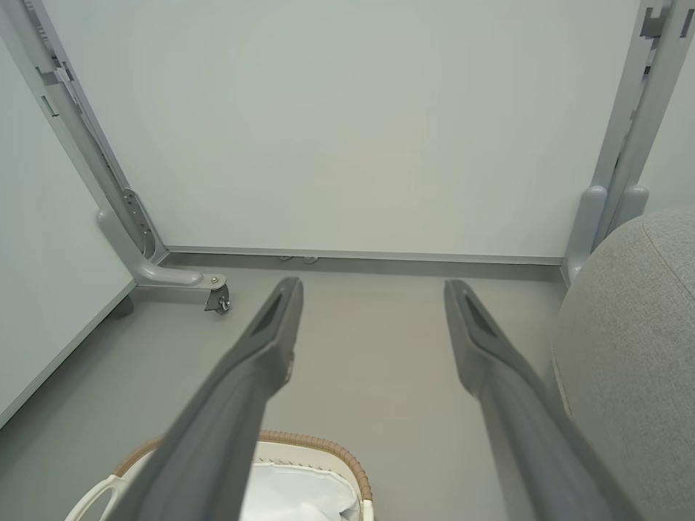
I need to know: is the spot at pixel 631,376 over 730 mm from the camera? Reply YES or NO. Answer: NO
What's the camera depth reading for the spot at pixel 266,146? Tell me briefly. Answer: Estimated at 685 mm.
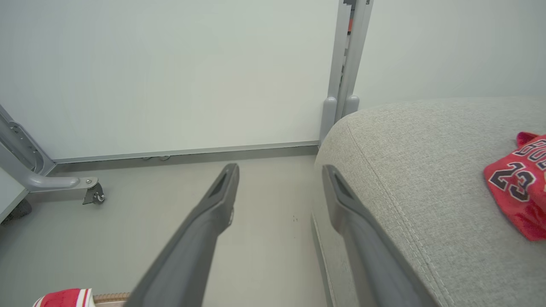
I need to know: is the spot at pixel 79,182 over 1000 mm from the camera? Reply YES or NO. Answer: NO
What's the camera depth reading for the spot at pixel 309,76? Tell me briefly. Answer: Estimated at 574 mm.
